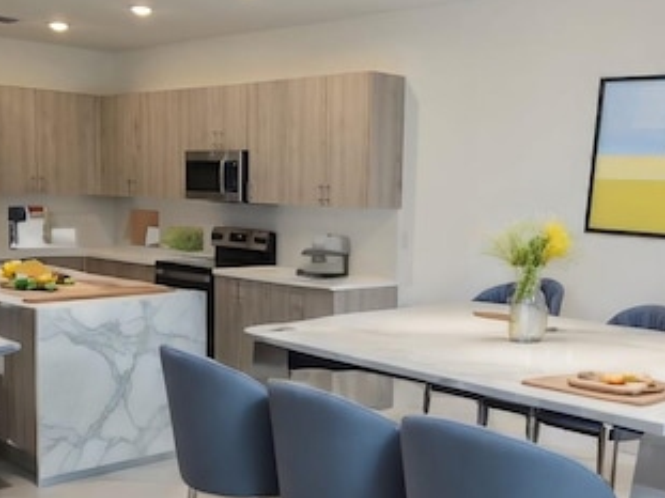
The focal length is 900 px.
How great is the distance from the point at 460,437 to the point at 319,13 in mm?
4498

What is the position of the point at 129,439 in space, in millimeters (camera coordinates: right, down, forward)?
(-1018, 962, 4536)

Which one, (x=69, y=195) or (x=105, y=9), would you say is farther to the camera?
(x=69, y=195)

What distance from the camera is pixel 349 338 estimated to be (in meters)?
3.05

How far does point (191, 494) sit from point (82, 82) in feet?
19.3

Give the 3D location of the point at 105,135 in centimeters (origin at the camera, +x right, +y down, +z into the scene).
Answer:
(-192, -95, 790)

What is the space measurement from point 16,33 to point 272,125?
8.02ft

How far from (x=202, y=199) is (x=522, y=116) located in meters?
2.77

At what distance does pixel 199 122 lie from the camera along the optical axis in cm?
692

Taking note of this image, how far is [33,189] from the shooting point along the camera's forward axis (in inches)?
294

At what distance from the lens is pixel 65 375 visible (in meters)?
4.25

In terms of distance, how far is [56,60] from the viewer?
7961 mm

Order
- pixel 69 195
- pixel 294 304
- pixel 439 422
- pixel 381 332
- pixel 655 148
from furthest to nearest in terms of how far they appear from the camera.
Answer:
pixel 69 195, pixel 294 304, pixel 655 148, pixel 381 332, pixel 439 422

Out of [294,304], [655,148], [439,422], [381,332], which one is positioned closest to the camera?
[439,422]

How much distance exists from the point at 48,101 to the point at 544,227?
5.40 metres

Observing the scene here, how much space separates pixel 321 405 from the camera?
7.81ft

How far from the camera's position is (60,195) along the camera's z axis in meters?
7.89

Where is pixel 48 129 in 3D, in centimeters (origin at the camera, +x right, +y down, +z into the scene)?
(-229, -95, 754)

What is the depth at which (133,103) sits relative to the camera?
756 cm

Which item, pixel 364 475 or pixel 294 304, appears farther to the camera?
pixel 294 304

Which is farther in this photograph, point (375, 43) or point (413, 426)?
point (375, 43)

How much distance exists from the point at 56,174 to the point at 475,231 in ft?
12.7

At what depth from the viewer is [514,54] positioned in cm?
519
